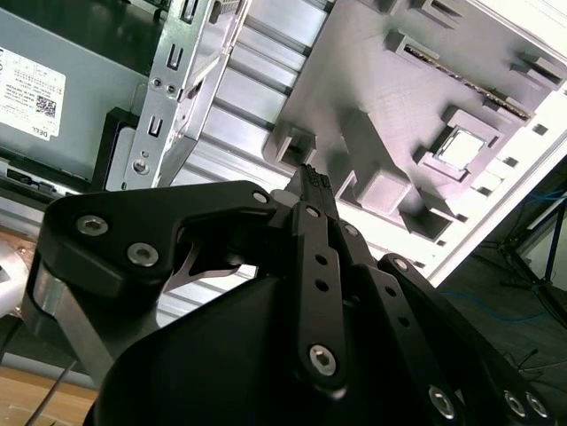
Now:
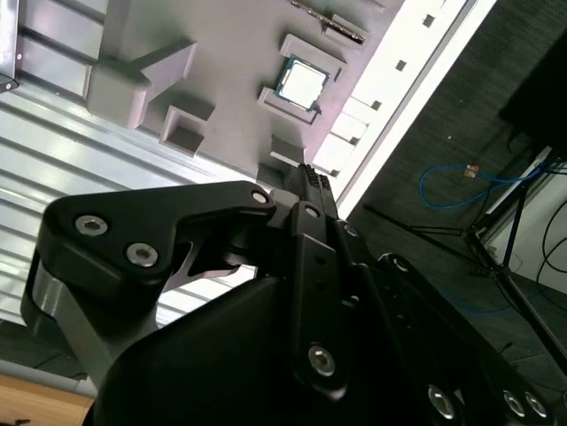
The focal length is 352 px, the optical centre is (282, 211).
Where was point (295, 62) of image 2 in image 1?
[459, 132]
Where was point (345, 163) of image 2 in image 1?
[475, 212]
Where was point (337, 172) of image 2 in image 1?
[466, 218]
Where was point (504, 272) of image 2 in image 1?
[546, 286]
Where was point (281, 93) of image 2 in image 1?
[440, 156]
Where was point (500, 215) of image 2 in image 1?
[536, 229]
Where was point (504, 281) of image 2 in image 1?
[547, 295]
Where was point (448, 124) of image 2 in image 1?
hidden
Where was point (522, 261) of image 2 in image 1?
[555, 273]
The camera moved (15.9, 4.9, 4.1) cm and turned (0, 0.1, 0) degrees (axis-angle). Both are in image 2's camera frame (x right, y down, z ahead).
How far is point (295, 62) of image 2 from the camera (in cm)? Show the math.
Match in image 1: (459, 132)
Lens distortion: small
Corrected for the turn = (459, 132) rotated by (0, -0.1, 0) degrees = (458, 132)
Parallax in x = 458 − 295 = 163 px
Pixels from centre = 458 − 282 = 176 px
Depth = (focal length × move right − pixels from centre × move ahead) ÷ parallax = (352 × 15.9 − 176 × 4.1) ÷ 163 = (5596.8 − 721.6) ÷ 163 = 4875.2 ÷ 163 = 29.9 cm
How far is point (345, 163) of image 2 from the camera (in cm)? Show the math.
Match in image 1: (475, 212)
Lens distortion: small
Corrected for the turn = (475, 212) rotated by (0, -0.1, 0) degrees = (474, 212)
Parallax in x = 474 − 345 = 129 px
Pixels from centre = 474 − 282 = 192 px
Depth = (focal length × move right − pixels from centre × move ahead) ÷ parallax = (352 × 15.9 − 192 × 4.1) ÷ 129 = (5596.8 − 787.2) ÷ 129 = 4809.6 ÷ 129 = 37.3 cm
